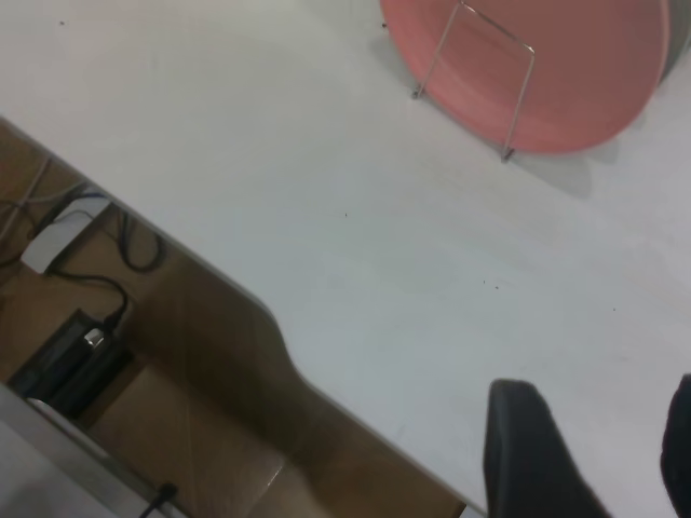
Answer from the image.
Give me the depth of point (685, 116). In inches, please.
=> 19.8 inches.
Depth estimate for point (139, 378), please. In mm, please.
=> 1183 millimetres.
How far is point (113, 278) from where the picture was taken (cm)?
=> 125.0 centimetres.
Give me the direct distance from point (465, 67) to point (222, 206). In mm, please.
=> 206 millimetres.
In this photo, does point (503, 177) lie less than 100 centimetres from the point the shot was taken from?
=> Yes.
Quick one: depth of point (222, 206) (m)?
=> 0.461 metres.
